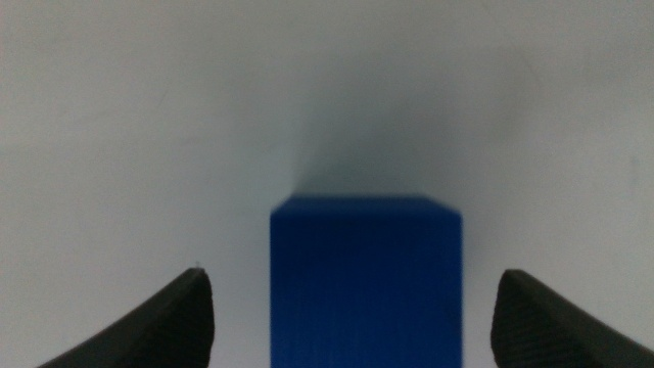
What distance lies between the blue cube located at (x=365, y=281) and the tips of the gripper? 0.011 m.
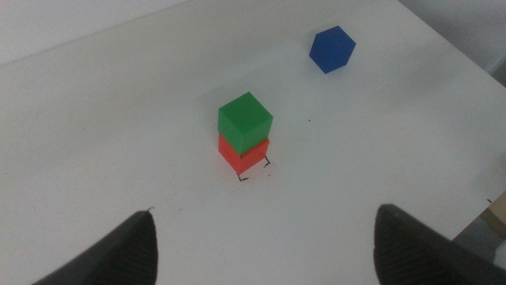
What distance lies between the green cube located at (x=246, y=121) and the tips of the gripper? 0.319 m.
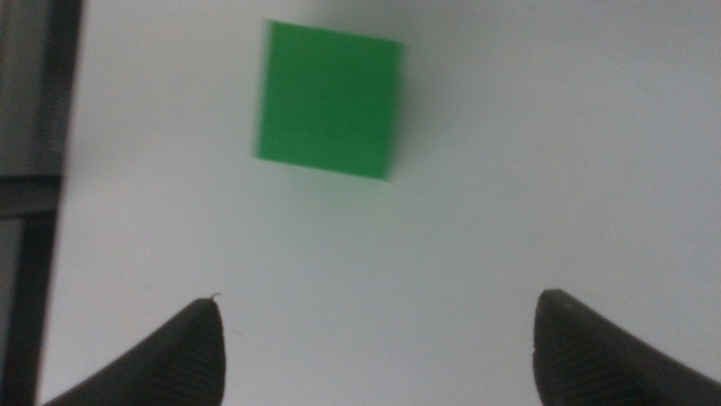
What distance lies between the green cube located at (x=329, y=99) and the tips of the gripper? 0.096 m.
